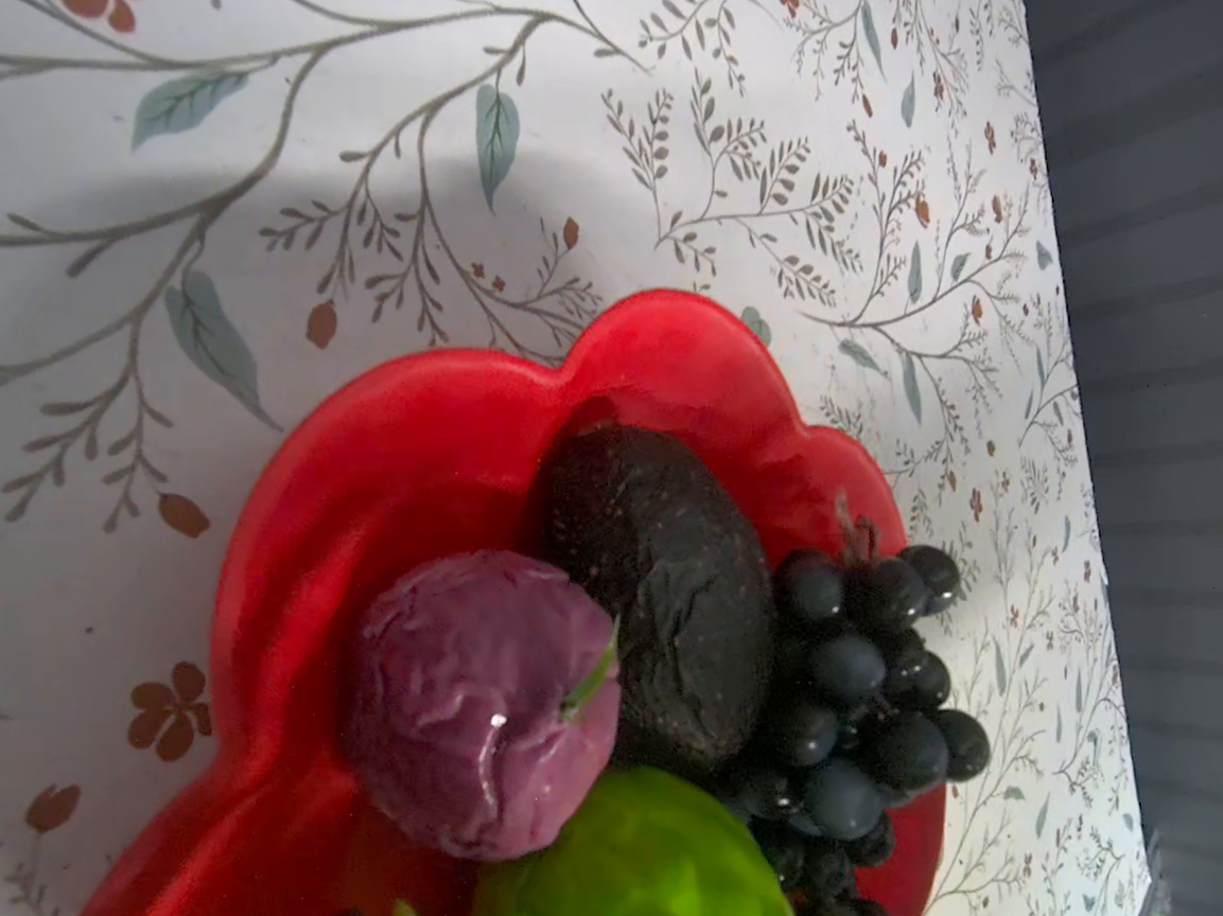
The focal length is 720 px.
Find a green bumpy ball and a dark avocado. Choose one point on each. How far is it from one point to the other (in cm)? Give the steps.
Green bumpy ball: at (653, 883), depth ≈ 14.8 cm
Dark avocado: at (646, 530), depth ≈ 16.3 cm
Offset across the image ≈ 6.9 cm
Depth offset = 16.3 − 14.8 = 1.5 cm
Total distance = √(offset across the image² + depth offset²) = √(6.9² + 1.5²) = 7.1 cm
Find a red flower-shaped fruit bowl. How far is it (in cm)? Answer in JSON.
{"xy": [399, 481], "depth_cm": 13.9}
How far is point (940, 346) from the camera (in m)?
0.378
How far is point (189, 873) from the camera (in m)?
0.095
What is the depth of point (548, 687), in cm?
13.1
